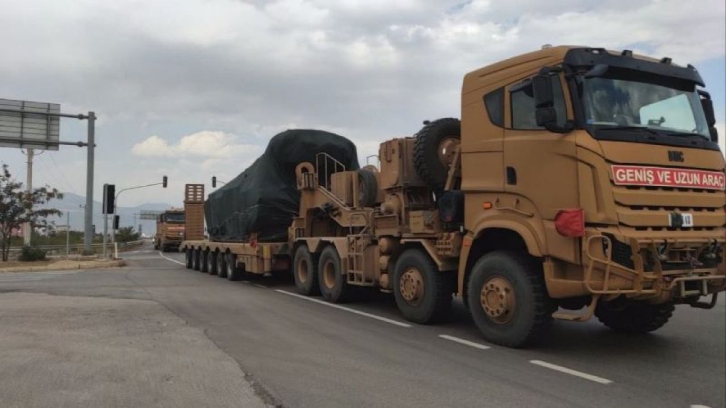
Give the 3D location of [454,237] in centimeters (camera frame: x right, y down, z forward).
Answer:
(129, 47, 781)

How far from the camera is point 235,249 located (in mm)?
15625

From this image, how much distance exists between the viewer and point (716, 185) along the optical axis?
6.59m

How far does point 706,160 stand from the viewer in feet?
21.5

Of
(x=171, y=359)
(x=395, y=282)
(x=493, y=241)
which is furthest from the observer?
(x=395, y=282)

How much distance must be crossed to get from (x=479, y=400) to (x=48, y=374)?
13.4 feet

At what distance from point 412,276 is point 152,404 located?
4742mm

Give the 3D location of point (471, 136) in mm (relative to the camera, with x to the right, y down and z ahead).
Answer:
(1482, -925, 7543)

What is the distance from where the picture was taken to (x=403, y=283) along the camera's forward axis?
8.77m

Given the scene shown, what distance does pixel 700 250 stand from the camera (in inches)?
244

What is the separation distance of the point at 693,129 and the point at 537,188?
82.5 inches

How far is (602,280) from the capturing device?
589cm

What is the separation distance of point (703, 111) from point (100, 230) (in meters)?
77.3

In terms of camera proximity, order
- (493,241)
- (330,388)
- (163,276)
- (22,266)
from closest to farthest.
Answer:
(330,388) → (493,241) → (163,276) → (22,266)

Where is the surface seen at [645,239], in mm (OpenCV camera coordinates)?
(2974, 379, 5816)

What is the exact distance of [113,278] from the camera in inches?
639

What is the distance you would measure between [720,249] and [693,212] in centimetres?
57

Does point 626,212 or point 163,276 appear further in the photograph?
point 163,276

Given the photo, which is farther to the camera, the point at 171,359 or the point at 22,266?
the point at 22,266

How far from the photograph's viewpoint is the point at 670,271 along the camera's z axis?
5945 millimetres

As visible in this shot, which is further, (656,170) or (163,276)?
(163,276)

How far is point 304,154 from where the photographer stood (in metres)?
14.1

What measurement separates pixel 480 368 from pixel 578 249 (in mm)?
1678
